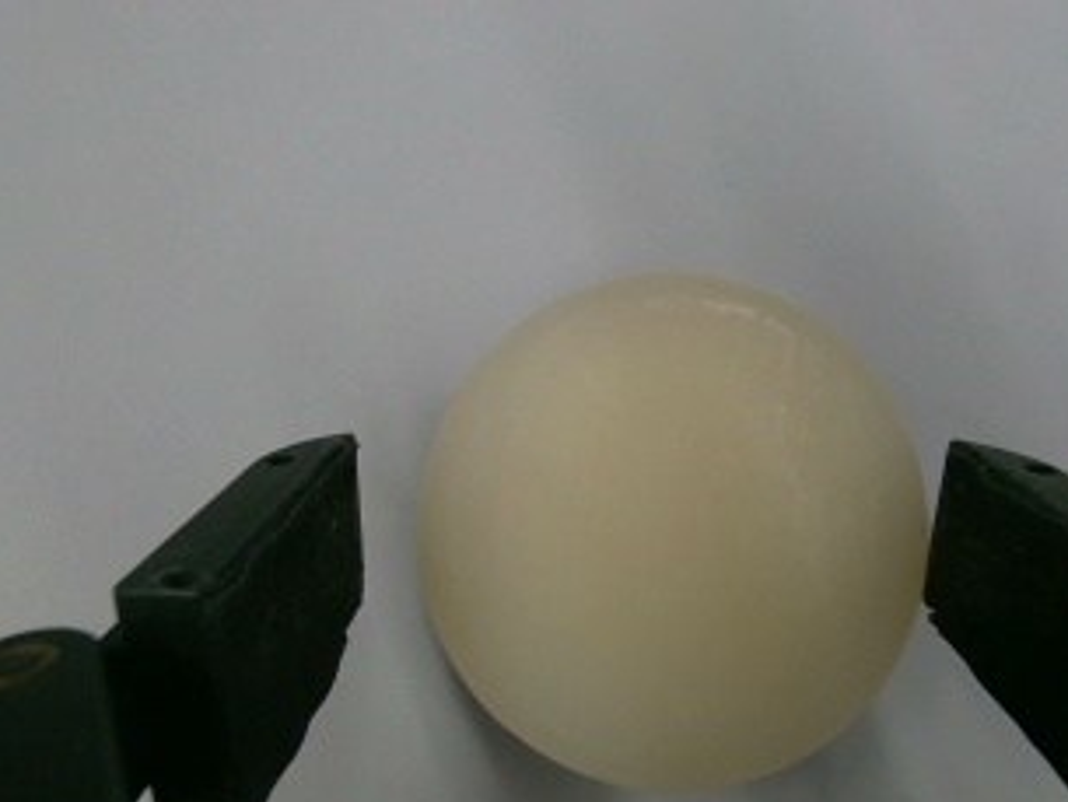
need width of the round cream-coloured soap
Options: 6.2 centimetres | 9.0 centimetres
6.2 centimetres
